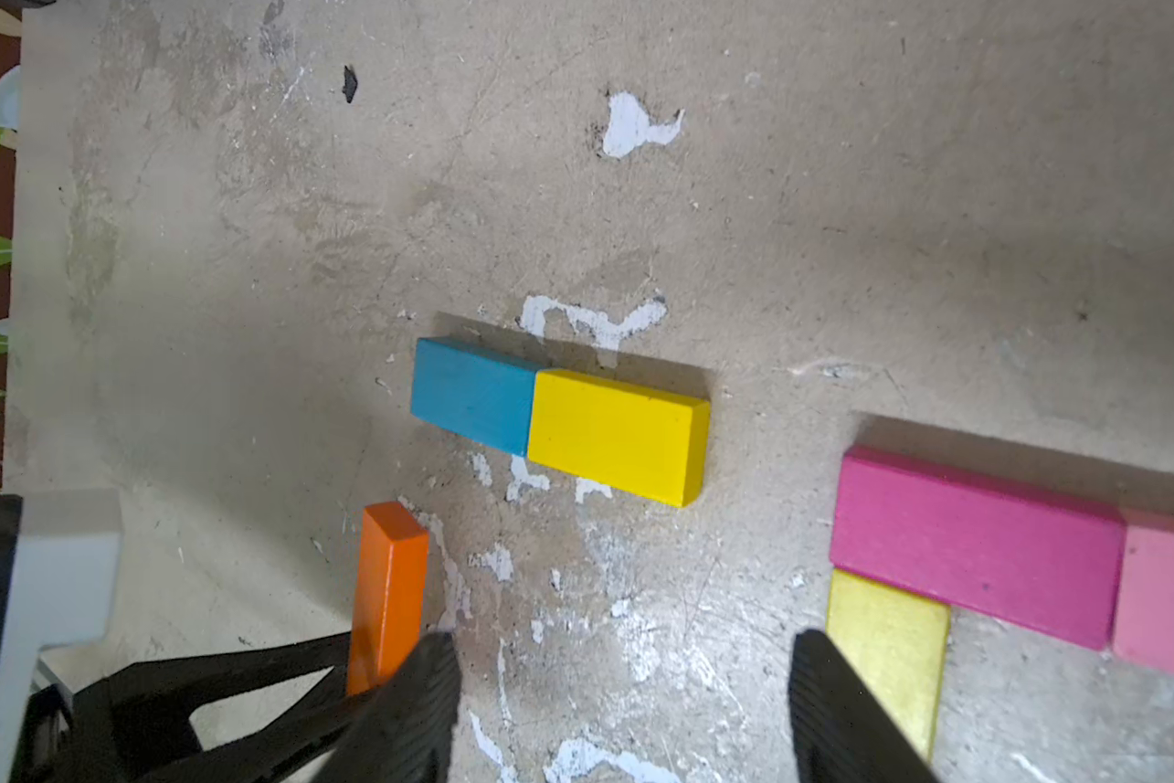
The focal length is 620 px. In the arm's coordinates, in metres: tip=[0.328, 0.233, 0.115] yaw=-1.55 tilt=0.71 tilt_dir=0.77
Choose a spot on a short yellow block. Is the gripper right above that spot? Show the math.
Short yellow block: pixel (885, 624)
Going straight down, the gripper lands at: (795, 508)
Error right in the image ≈ 0.027 m
Error up in the image ≈ -0.021 m
Image right, in the arm's axes = (cos(yaw), sin(yaw)) = (cos(-1.55), sin(-1.55)) = (0.021, -1.000)
Image up, in the arm's axes = (-sin(yaw), cos(yaw)) = (1.000, 0.021)
Move = error right × image right + error up × image up = 0.027 × (0.021, -1.000) + (-0.021) × (1.000, 0.021) = (-0.020, -0.027) m
Target = tip + move = (0.328, 0.233) + (-0.020, -0.027) = (0.308, 0.206) m
Distance to move = √((-0.020)² + (-0.027)²) = 0.034 m
Lined up (within 0.02 m)? 0.034 ≥ 0.02, so no
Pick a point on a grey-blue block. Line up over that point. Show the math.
Grey-blue block: pixel (470, 384)
Going straight down, the gripper lands at: (795, 508)
Error right in the image ≈ -0.115 m
Error up in the image ≈ 0.031 m
Image right, in the arm's axes = (cos(yaw), sin(yaw)) = (cos(-1.55), sin(-1.55)) = (0.021, -1.000)
Image up, in the arm's axes = (-sin(yaw), cos(yaw)) = (1.000, 0.021)
Move = error right × image right + error up × image up = -0.115 × (0.021, -1.000) + 0.031 × (1.000, 0.021) = (0.029, 0.116) m
Target = tip + move = (0.328, 0.233) + (0.029, 0.116) = (0.357, 0.349) m
Distance to move = √(0.029² + 0.116²) = 0.120 m
Already lined up (within 0.02 m)? 0.120 ≥ 0.02, so no
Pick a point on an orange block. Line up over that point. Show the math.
Orange block: pixel (392, 536)
Going straight down, the gripper lands at: (795, 508)
Error right in the image ≈ -0.128 m
Error up in the image ≈ -0.017 m
Image right, in the arm's axes = (cos(yaw), sin(yaw)) = (cos(-1.55), sin(-1.55)) = (0.021, -1.000)
Image up, in the arm's axes = (-sin(yaw), cos(yaw)) = (1.000, 0.021)
Move = error right × image right + error up × image up = -0.128 × (0.021, -1.000) + (-0.017) × (1.000, 0.021) = (-0.020, 0.128) m
Target = tip + move = (0.328, 0.233) + (-0.020, 0.128) = (0.308, 0.361) m
Distance to move = √((-0.020)² + 0.128²) = 0.130 m
Already lined up (within 0.02 m)? 0.130 ≥ 0.02, so no
